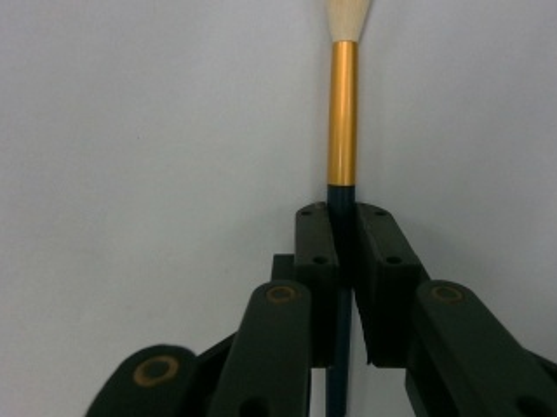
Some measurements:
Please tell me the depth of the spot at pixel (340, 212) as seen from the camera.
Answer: 97 mm
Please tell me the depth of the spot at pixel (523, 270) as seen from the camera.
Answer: 109 mm
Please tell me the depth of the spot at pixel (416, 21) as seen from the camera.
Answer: 96 mm
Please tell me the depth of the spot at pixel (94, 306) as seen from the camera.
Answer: 123 mm
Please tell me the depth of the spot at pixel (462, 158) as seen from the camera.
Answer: 104 mm
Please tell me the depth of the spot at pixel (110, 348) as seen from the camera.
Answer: 127 mm
